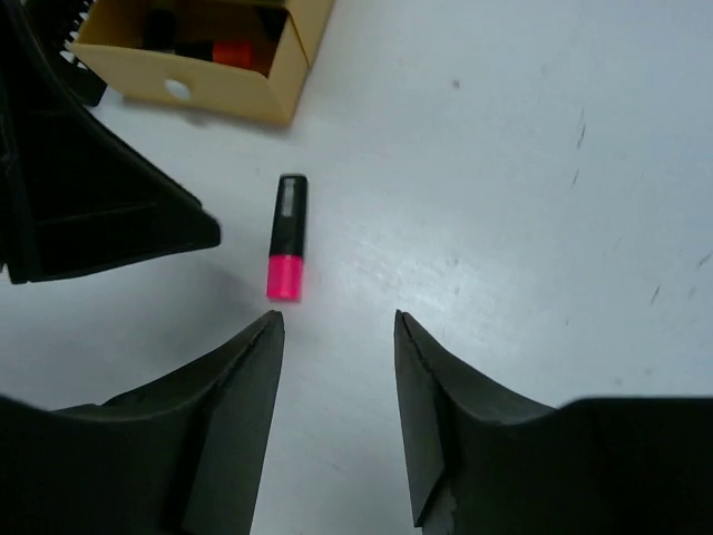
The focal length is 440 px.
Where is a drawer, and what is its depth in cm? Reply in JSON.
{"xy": [188, 67], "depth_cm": 33.9}
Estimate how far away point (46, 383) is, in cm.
36.8
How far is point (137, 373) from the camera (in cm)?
35.8
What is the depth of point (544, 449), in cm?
4.3
